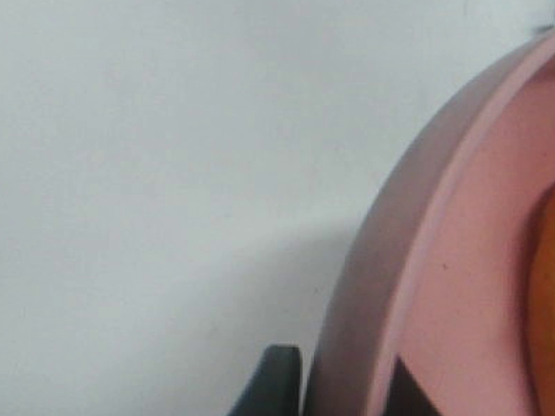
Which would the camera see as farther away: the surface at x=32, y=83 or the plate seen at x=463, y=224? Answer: surface at x=32, y=83
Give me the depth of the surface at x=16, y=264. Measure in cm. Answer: 24.4
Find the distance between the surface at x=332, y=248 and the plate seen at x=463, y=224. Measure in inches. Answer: 6.8
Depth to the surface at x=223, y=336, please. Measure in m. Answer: 0.282
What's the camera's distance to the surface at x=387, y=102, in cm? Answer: 33.7
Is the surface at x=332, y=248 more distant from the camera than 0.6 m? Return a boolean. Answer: false
